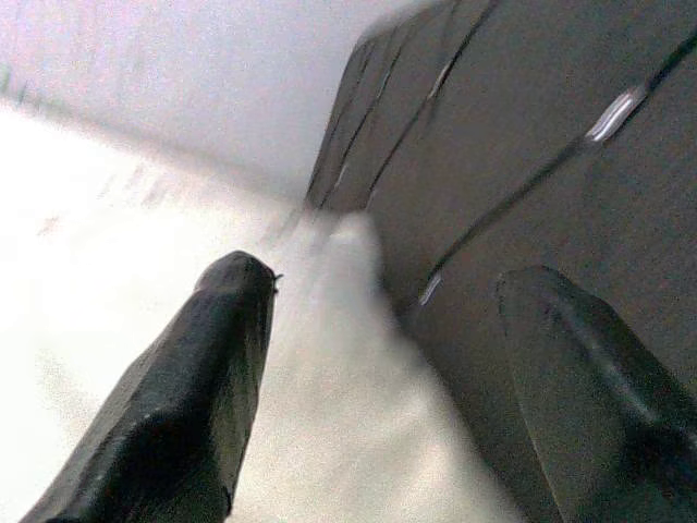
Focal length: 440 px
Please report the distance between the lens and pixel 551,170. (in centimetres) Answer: It's about 27 centimetres away.
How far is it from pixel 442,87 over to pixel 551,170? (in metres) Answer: About 0.24 metres apart.
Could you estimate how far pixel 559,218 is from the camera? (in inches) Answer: 10 inches or so.
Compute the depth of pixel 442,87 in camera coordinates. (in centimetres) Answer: 47 centimetres, roughly.
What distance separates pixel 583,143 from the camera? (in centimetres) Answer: Looks like 25 centimetres.
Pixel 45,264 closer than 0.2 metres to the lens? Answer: No
